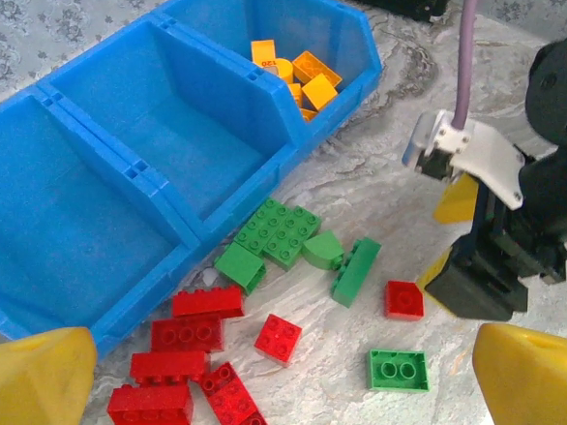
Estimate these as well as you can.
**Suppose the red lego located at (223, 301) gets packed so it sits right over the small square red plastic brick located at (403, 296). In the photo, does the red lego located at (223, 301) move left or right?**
right

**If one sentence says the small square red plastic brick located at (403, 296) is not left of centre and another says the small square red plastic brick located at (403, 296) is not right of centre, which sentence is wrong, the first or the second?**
the second

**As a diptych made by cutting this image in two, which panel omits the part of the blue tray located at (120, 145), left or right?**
right

